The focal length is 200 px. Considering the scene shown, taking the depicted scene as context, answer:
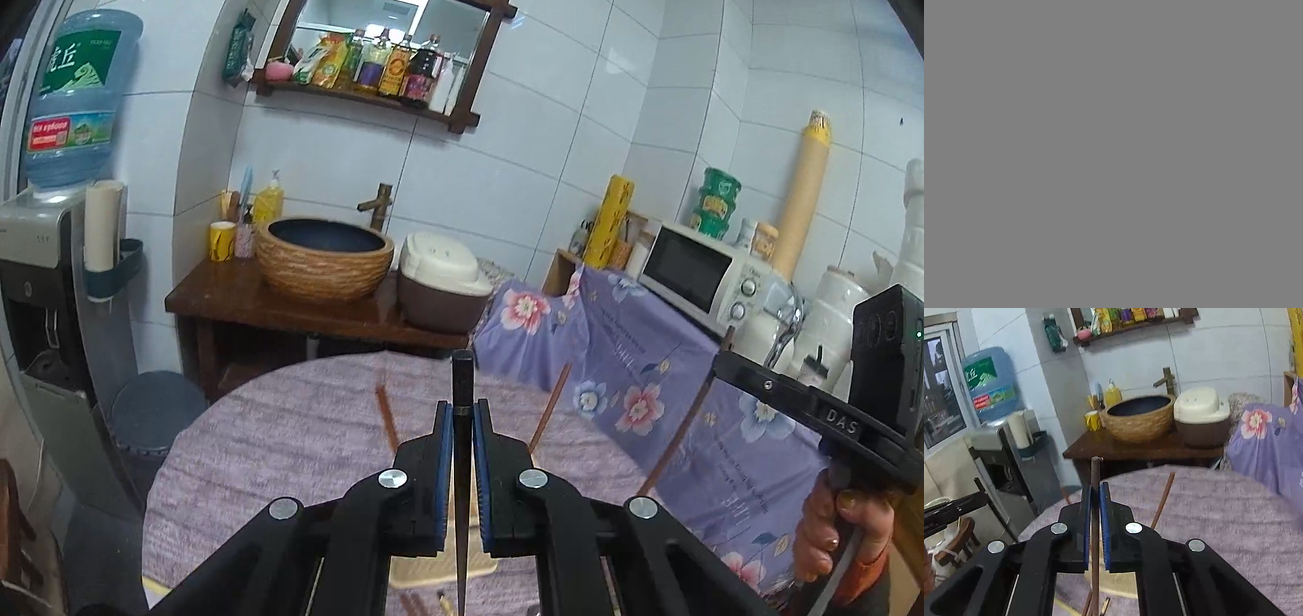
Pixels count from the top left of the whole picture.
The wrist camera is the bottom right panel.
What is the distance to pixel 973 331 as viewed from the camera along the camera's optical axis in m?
0.891

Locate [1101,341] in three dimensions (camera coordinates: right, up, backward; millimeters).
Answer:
(-61, 739, -1095)

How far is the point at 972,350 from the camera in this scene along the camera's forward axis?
36.32 inches

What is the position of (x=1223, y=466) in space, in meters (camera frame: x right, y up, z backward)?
(0.448, -0.029, -0.746)

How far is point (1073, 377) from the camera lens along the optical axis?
3.745 feet

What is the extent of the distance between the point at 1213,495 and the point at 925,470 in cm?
128.1

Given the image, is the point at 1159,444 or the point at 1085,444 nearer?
the point at 1159,444

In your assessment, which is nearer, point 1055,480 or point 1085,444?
point 1085,444

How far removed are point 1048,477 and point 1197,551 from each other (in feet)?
3.990

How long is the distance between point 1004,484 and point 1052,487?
0.988 feet

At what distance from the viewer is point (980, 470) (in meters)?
1.070

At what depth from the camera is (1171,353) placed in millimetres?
1002

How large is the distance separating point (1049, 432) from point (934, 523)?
3.329 feet

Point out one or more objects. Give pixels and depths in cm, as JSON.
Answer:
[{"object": "table", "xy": [1226, 521], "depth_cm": 43.6}, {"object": "brown chopstick", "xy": [1095, 534], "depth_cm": 11.5}]

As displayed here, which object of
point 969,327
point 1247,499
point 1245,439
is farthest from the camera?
point 969,327

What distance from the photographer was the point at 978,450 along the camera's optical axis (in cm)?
100.1

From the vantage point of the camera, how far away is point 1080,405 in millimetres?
1209

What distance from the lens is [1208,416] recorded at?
2.187 feet
